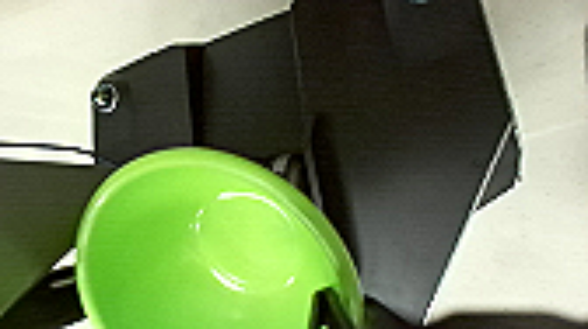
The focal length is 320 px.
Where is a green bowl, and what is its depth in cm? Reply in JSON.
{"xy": [211, 250], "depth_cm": 17.8}
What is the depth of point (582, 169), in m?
0.559
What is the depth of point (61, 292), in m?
0.181
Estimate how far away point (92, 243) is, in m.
0.157
